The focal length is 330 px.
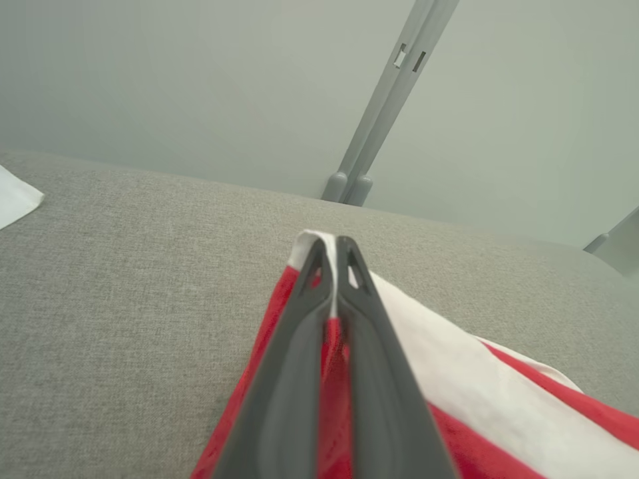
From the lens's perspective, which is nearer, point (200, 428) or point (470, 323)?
point (200, 428)

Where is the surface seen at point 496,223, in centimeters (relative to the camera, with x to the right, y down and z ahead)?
(47.0, -4.4, 85.0)

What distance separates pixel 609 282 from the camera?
1.494 feet

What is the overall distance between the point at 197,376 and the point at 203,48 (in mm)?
441

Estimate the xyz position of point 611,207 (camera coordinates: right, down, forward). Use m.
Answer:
(0.849, -0.091, 0.900)

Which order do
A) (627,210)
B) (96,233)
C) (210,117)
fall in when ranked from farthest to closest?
(627,210), (210,117), (96,233)

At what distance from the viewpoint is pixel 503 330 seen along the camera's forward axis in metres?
0.274

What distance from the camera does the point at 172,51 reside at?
42.9 cm

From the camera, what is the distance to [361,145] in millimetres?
604

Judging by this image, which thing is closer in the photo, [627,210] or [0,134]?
[0,134]

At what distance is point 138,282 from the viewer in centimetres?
18.8

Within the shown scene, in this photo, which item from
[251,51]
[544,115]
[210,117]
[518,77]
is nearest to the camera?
[251,51]

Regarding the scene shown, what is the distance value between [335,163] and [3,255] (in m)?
0.517

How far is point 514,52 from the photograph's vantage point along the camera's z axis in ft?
1.746

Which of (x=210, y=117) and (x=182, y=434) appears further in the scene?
(x=210, y=117)

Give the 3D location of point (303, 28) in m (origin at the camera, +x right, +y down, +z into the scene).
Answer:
(-0.022, -0.299, 0.443)

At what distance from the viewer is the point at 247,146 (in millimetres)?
556

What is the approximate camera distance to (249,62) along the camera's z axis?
0.460 metres

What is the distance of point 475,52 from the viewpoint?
0.522 m

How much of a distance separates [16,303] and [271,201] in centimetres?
19.1

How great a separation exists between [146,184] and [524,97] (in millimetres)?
673

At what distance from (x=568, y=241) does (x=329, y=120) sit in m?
0.895

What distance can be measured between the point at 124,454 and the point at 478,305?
0.272 metres
